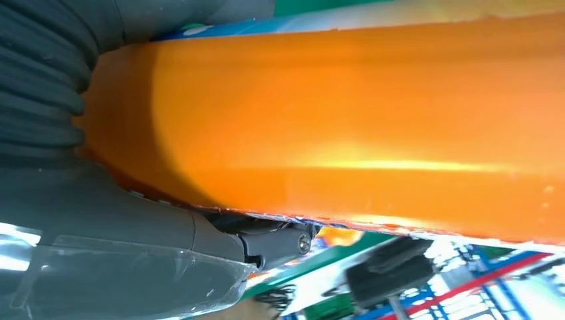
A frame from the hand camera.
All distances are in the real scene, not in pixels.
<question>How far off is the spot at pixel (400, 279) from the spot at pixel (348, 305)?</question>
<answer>about 166.9 centimeters</answer>
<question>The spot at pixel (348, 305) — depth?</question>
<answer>about 228.1 centimeters</answer>
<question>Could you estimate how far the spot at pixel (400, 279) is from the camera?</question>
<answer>about 82.6 centimeters</answer>
